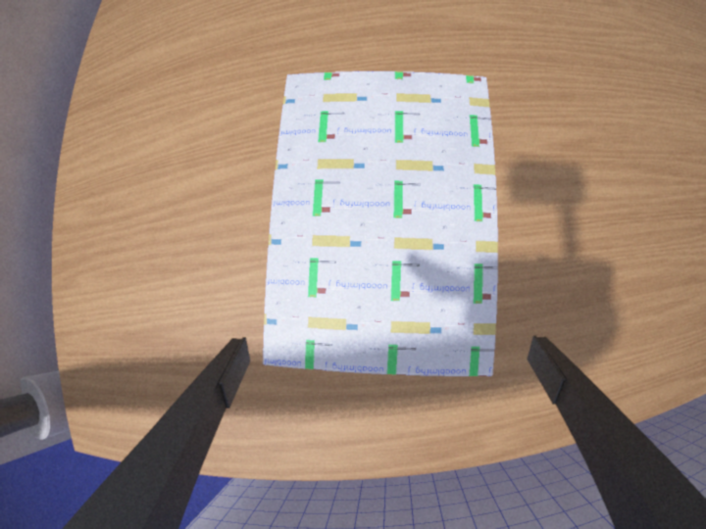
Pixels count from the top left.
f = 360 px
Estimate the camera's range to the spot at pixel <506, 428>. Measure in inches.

11.5 inches

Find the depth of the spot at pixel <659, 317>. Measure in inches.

11.1 inches

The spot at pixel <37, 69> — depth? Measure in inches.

14.4 inches

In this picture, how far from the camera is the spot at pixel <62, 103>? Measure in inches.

17.2 inches

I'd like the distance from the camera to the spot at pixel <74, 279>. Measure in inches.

13.8 inches

